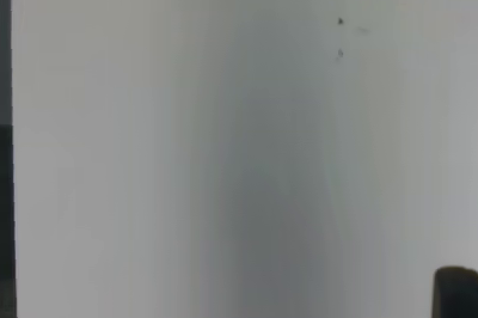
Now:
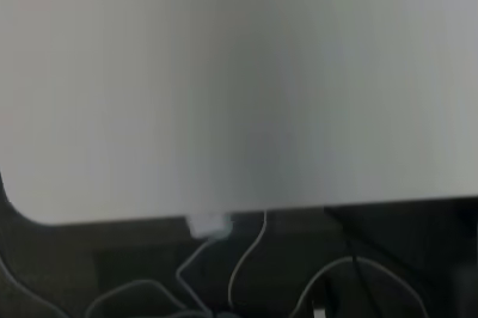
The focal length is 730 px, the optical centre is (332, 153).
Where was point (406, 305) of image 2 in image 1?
out of view
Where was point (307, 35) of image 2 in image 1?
[348, 201]
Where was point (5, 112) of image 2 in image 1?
[33, 258]
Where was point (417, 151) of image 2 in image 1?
out of view
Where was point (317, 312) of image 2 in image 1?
out of view
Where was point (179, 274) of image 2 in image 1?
out of view
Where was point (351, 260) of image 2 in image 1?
out of view
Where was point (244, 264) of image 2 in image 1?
out of view
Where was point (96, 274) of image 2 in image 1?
out of view
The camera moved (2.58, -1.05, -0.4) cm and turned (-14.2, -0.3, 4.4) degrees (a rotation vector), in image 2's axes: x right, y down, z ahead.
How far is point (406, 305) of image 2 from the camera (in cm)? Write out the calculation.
Match in image 1: out of view, so can't triangulate
Depth by eye ≈ 156.1 cm
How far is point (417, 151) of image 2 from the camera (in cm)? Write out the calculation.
Match in image 1: out of view, so can't triangulate
Depth by eye ≈ 47.4 cm
